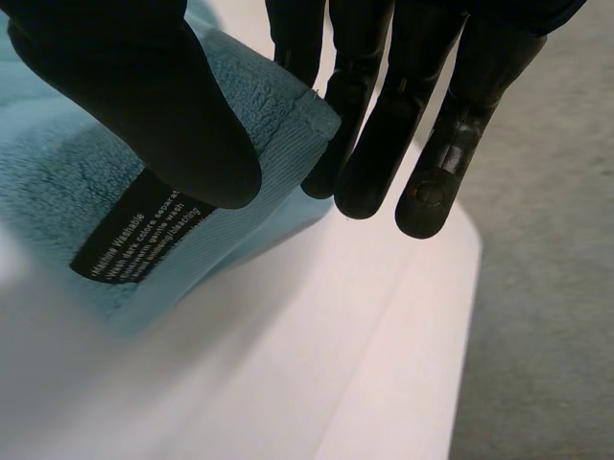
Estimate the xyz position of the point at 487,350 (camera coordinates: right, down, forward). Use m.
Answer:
(0.393, 0.264, 0.801)

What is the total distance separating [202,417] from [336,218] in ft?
0.732

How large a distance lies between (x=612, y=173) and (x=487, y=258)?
0.773ft

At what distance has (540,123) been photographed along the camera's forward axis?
58.8cm

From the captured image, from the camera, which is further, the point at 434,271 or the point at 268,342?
the point at 434,271

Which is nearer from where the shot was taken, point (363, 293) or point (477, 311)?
point (363, 293)

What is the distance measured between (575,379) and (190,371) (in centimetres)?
82.9

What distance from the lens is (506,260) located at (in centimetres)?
70.3

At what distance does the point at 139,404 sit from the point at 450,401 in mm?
316

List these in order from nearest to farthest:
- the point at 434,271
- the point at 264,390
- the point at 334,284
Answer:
1. the point at 264,390
2. the point at 334,284
3. the point at 434,271

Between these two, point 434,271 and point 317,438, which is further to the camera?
point 434,271

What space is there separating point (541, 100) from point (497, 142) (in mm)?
86

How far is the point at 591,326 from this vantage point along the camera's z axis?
26.86 inches

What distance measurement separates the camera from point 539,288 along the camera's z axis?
0.697 meters

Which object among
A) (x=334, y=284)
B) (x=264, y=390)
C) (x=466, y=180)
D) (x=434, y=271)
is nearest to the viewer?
(x=264, y=390)

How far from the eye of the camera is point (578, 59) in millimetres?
536

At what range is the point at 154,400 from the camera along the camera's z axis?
19.0 centimetres

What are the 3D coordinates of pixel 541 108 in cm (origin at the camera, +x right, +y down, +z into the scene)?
(36.8, -18.3, 58.0)

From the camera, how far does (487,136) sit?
0.629 metres

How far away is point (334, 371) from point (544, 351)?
0.662 metres

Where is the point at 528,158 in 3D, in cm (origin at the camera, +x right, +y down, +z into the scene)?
(36.9, -11.2, 61.6)

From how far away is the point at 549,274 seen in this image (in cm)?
67.8

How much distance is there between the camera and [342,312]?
1.044 feet
